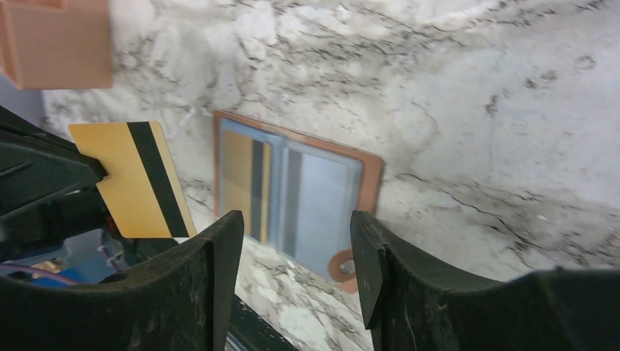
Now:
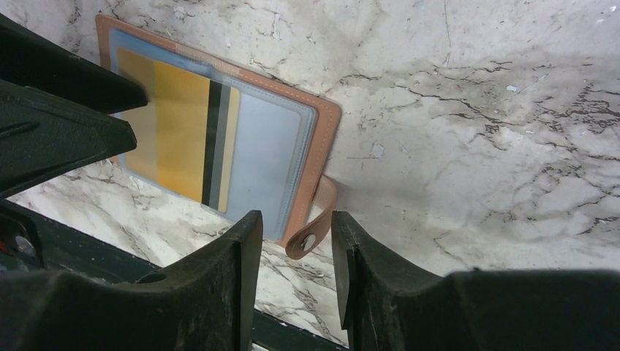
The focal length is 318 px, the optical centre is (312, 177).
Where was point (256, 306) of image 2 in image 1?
[290, 340]
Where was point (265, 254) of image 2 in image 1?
[308, 297]
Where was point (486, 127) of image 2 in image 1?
[516, 244]
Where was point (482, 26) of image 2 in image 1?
[520, 162]
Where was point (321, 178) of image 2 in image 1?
hidden
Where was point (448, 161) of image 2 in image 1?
[479, 263]
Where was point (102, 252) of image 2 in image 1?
hidden
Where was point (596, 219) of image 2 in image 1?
out of view
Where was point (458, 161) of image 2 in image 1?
[488, 266]
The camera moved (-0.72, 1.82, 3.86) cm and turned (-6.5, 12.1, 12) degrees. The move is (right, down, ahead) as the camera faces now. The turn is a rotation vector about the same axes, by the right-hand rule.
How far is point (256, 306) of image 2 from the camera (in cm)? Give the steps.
Same point in image 1: (290, 340)
Lens distortion: small
With the camera's turn undone = (290, 340) rotated by (6.5, -12.1, -12) degrees = (254, 308)
Disparity in x = 254 − 256 = -2 px, too small to triangulate
Depth ≈ 26.1 cm
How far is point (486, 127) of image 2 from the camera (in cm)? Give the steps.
Same point in image 1: (516, 244)
Lens distortion: small
With the camera's turn undone = (516, 244) rotated by (6.5, -12.1, -12) degrees = (435, 170)
Disparity in x = 435 − 486 = -51 px
Pixels from centre = 435 − 312 = 123 px
Depth = (focal length × move right − pixels from centre × move ahead) / disparity = (318 × (-0.72) − 123 × 3.86) / (-51) = (-228.96 − 474.78) / (-51) = -703.74 / (-51) = 13.8 cm
